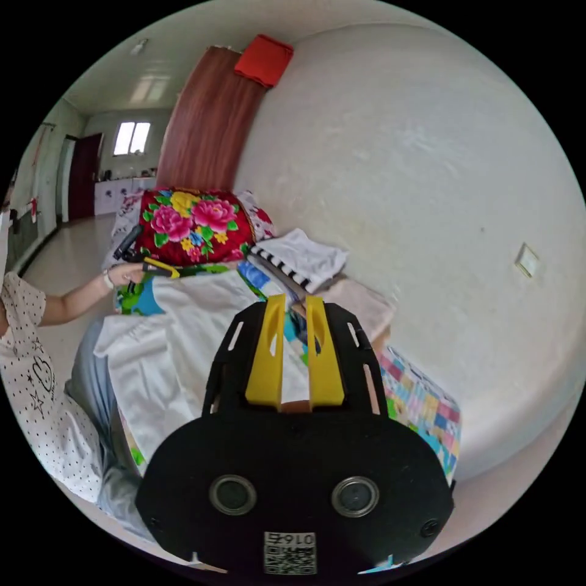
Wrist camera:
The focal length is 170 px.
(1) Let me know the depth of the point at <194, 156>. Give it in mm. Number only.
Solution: 999
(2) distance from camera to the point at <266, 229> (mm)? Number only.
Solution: 1191
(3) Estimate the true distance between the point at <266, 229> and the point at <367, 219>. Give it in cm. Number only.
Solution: 70.2
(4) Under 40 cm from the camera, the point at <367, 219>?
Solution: no
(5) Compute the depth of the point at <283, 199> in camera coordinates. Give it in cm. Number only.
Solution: 119.2
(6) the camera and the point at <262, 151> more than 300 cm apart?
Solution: no
